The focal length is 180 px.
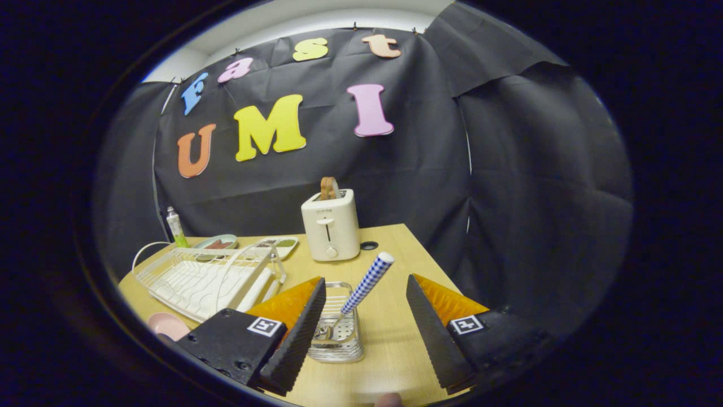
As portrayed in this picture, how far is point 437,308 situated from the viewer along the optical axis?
0.08 m

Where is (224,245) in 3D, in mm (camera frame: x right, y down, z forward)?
(-530, 157, 508)

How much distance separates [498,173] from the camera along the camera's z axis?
1.789 ft

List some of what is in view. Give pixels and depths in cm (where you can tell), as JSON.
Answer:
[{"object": "spoon", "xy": [361, 294], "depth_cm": 13.5}, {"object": "white dish rack", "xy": [197, 277]}, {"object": "wire basket", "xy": [338, 333]}, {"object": "white toaster", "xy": [330, 225], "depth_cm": 39.0}, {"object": "pink plate", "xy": [166, 326]}, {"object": "light wooden table", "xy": [395, 339], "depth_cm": 16.8}]

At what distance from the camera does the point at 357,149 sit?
0.69 meters

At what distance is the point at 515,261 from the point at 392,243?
503 millimetres

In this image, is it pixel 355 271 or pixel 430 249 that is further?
pixel 430 249

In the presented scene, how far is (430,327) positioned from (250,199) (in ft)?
2.68

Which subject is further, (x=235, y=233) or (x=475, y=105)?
(x=235, y=233)

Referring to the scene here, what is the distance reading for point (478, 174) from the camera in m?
0.66

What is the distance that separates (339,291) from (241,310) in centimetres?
19.1

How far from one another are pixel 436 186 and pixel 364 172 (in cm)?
31.2

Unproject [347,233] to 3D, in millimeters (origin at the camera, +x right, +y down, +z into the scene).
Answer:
(-45, 67, 411)

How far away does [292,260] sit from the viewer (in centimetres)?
43.0

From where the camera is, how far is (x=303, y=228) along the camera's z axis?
0.73 m

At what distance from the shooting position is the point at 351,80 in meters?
0.61

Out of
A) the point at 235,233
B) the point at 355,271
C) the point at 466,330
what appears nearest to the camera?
the point at 466,330

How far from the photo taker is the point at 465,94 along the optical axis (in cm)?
55.5
